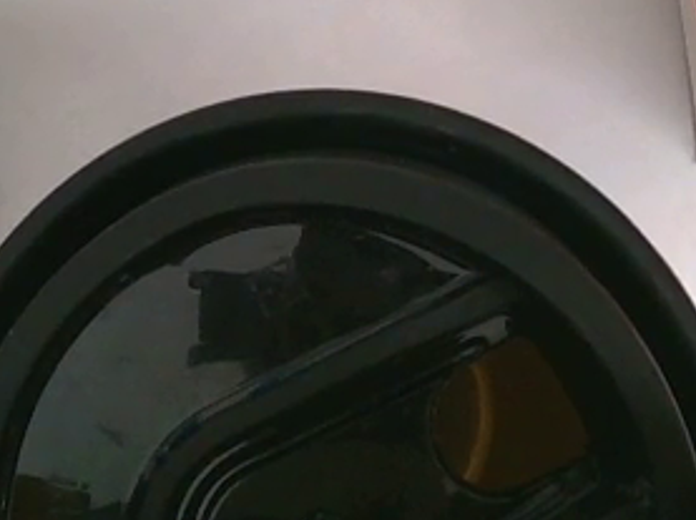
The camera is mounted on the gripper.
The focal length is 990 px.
(1) From this vantage point, how far off is the takeout coffee near <322, 471>? [cm]
Solution: 9.6
(2) I want to know how far the spot at <91, 48> is from the camera. [cm]
Solution: 21.6
(3) For this image, is the camera closer to the spot at <486, 43> or not, when compared with the spot at <111, 357>? (yes/no)
Solution: No
(4) Quick one: depth of the spot at <652, 275>? [cm]
Solution: 10.0
(5) How far are the spot at <652, 275> and the takeout coffee near <322, 471> from each other? [cm]
Solution: 3.7
(6) Depth to the spot at <242, 398>, please. [cm]
Solution: 9.5
